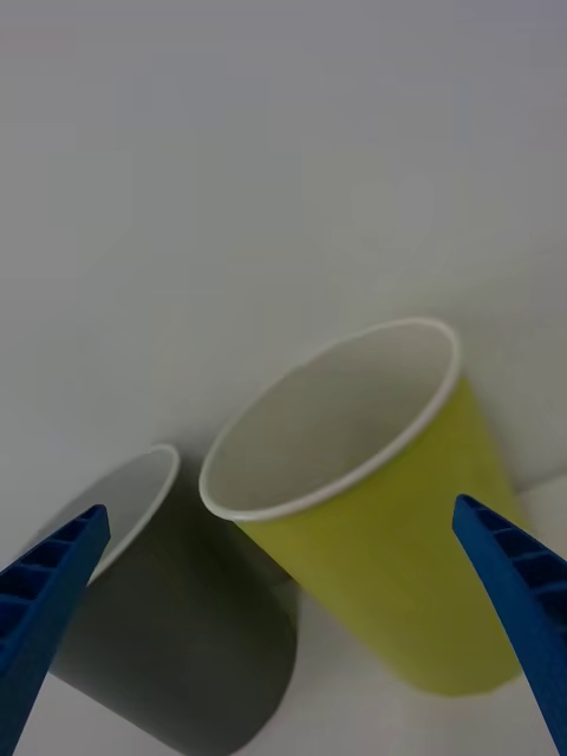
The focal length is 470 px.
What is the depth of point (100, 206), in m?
0.386
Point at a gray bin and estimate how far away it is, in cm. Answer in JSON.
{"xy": [177, 638], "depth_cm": 36.1}
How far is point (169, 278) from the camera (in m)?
0.401
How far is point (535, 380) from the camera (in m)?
0.412
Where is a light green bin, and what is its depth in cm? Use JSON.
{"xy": [390, 567], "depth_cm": 27.4}
